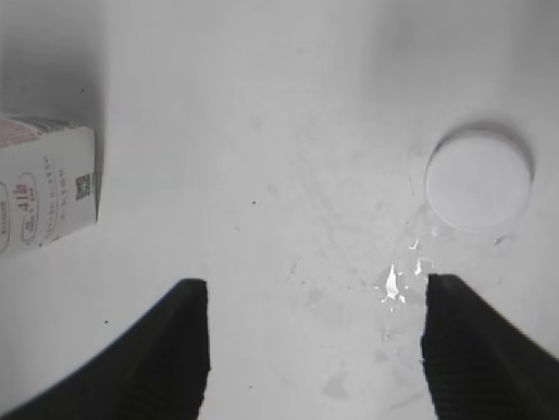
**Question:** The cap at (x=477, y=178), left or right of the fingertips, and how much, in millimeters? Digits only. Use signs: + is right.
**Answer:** 64

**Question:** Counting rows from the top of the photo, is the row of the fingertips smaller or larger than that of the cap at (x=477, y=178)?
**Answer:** larger

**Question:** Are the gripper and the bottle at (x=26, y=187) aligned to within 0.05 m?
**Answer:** no

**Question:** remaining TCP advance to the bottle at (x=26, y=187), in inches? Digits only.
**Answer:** 4.2

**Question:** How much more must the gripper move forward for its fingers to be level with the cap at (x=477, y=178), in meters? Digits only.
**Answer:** 0.093

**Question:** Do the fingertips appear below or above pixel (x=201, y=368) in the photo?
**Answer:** above

